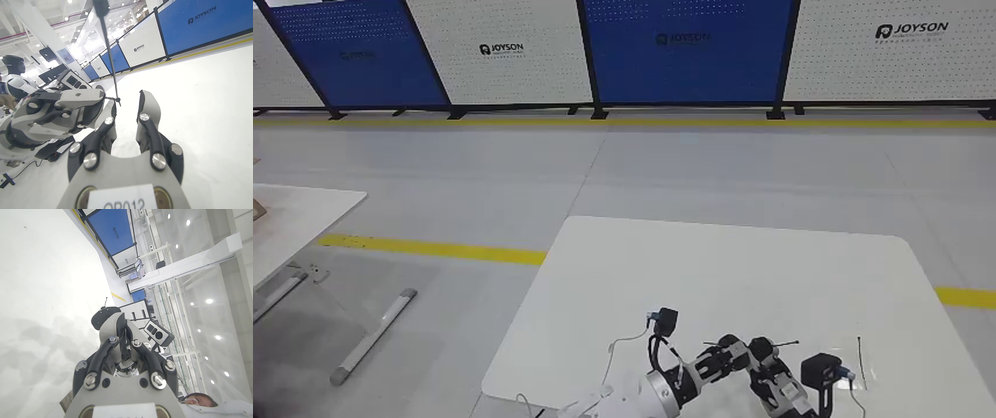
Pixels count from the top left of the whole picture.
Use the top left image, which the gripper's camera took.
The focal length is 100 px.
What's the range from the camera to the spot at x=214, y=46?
About 5.6 ft from the camera.
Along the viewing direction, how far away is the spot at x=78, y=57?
Estimated at 23.0 ft.
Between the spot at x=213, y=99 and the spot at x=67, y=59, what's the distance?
roughly 20.1 ft
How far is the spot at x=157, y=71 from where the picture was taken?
Maybe 1.7 ft.
